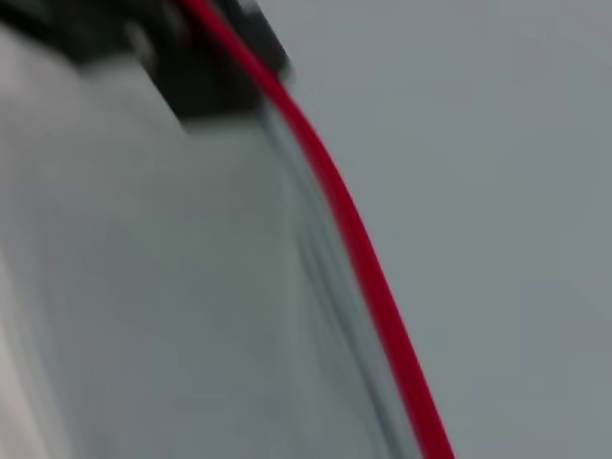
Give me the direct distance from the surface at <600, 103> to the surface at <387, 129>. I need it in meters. 0.083m
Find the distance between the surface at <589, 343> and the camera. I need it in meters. 0.355m
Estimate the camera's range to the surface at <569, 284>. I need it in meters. 0.364m
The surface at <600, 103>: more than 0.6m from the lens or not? no
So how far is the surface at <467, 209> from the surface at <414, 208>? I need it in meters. 0.021m
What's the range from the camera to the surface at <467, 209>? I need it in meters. 0.374m
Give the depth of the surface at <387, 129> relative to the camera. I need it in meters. 0.382m
